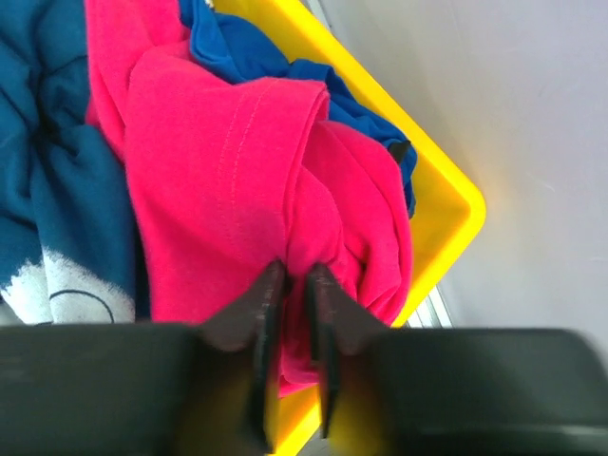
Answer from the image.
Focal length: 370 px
Q1. How far off is point column 427, row 52 from whoever took this picture? Measure in mm.
A1. around 222 mm

Q2. What distance is point column 591, row 305 from the camera at? Measure in mm.
A2. around 194 mm

Q3. how far away is point column 285, row 219 from point column 456, row 121
Measure in mm.
A3. around 151 mm

Q4. When you look at this picture and think about how far things are from the camera, which would you say is nearer, point column 285, row 219 or point column 104, row 157?
A4. point column 285, row 219

Q5. How far is point column 427, row 52 away from point column 591, row 305? Measure in mm.
A5. around 168 mm

Q6. Out of point column 456, row 121 and point column 221, row 83, which is closer in?
A6. point column 221, row 83

